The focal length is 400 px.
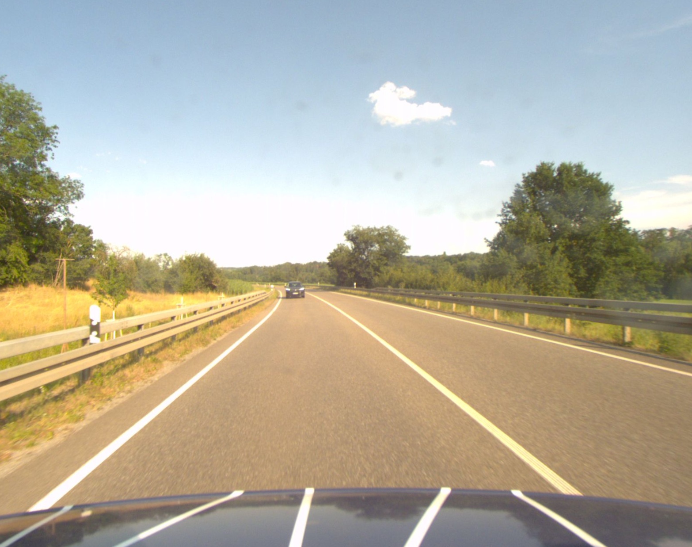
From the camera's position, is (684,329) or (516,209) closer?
(684,329)

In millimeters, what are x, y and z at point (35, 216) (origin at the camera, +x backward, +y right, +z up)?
(-46823, -38848, 7025)

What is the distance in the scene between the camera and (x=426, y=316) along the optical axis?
1765 cm

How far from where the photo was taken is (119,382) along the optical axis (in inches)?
265

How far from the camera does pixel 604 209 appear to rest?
164ft

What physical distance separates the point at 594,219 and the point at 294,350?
50913 mm

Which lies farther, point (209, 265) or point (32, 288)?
point (209, 265)

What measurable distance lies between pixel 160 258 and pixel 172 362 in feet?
210

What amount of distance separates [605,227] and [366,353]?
4926 centimetres

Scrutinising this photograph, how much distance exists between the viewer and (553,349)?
9.36 meters

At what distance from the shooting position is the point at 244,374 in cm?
722

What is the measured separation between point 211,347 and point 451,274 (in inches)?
931

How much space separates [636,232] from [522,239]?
24101 millimetres

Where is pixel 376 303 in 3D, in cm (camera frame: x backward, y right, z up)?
(-2877, 194, -215)

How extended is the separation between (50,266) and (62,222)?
549 centimetres

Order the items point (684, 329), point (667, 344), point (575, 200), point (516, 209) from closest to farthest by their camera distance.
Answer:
point (684, 329), point (667, 344), point (575, 200), point (516, 209)

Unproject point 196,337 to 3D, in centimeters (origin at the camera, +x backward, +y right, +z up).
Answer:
(-1156, -450, -191)

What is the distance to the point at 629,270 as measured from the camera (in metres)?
48.9

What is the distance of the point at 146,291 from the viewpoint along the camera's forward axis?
55.9 metres

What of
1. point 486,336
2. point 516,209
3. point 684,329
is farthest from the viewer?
point 516,209

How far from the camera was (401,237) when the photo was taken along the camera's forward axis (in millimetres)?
56314

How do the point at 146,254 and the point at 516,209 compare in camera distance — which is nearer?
the point at 516,209

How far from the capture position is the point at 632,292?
46571 mm
